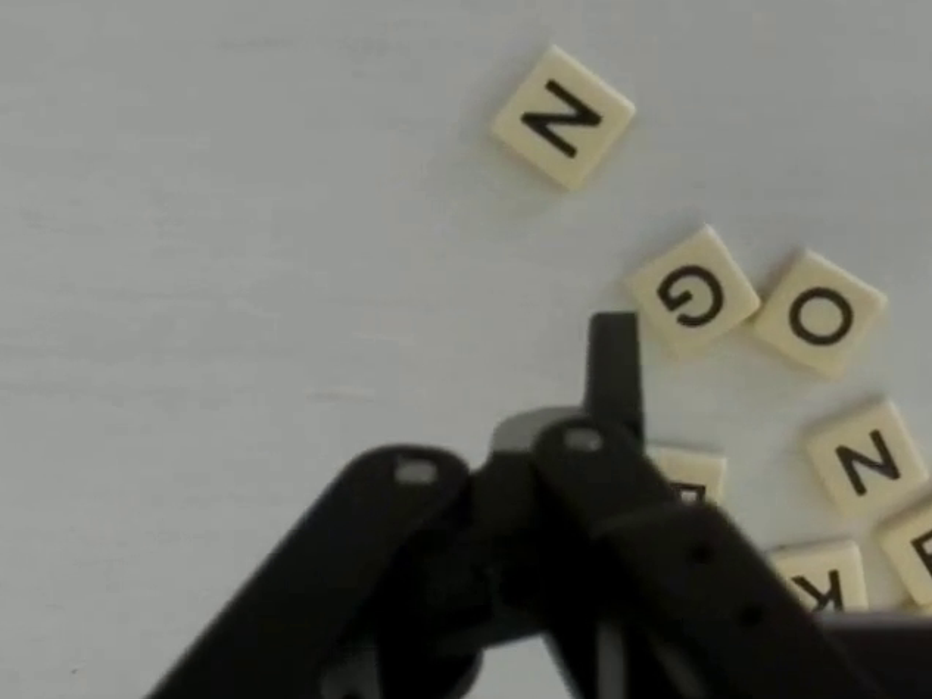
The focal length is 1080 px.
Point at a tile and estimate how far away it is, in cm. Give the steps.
Location: (561, 119)
Edge pixels: (518, 85), (607, 153)
Size in the image = √((607 - 518)² + (153 - 85)²) = 112 px
Real size ≈ 1.9 cm
Depth = focal length × real size / size in the image = 1080 × 1.9 / 112 = 18.3 cm
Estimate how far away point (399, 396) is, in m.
0.20
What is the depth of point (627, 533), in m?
0.10
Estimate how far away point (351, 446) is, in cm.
20.5
